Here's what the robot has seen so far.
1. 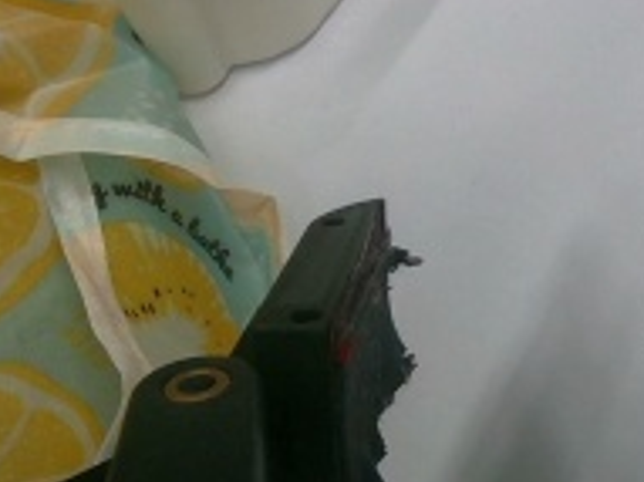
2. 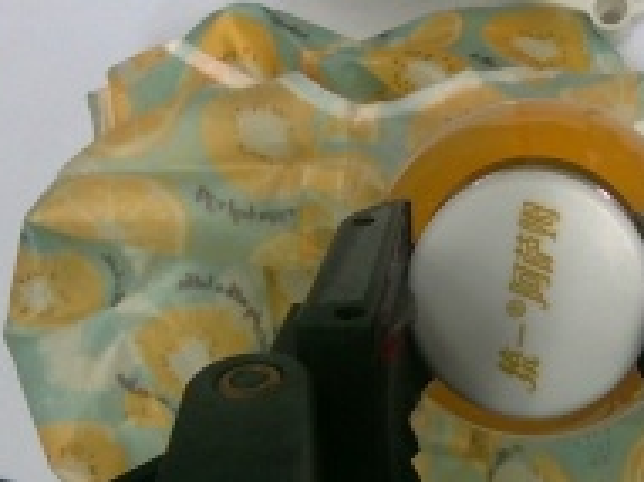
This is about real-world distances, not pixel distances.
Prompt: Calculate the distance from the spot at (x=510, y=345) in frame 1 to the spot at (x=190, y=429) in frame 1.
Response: 9.3 centimeters

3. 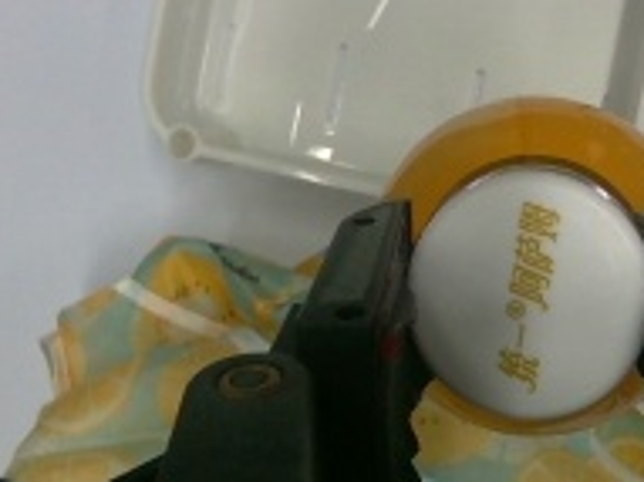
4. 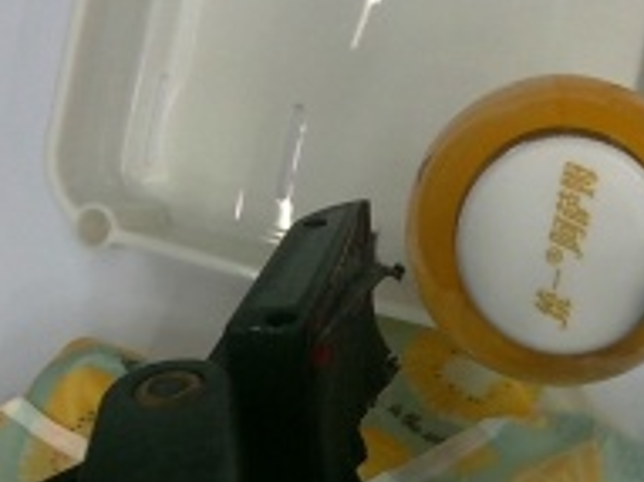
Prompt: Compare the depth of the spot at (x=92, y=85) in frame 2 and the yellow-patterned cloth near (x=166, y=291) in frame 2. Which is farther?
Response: the spot at (x=92, y=85) in frame 2

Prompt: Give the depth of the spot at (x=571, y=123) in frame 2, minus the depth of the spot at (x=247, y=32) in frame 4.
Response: -17.9 centimeters

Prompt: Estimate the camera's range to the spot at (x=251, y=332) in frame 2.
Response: 31.0 centimeters

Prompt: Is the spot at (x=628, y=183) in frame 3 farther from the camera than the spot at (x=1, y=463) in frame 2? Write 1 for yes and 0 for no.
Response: 0

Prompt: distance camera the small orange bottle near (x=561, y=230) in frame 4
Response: 10.6 centimeters

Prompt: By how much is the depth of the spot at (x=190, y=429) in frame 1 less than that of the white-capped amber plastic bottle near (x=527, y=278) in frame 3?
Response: 2.5 centimeters

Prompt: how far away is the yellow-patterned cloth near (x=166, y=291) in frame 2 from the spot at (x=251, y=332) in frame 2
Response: 3.7 centimeters

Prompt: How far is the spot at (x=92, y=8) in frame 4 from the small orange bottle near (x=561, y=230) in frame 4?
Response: 21.0 centimeters

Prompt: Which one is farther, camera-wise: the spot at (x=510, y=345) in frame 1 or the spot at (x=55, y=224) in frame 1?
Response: the spot at (x=510, y=345) in frame 1

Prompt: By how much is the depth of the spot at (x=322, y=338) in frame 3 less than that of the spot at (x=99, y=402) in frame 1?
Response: 3.6 centimeters

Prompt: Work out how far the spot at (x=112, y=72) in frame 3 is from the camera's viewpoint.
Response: 37.7 centimeters

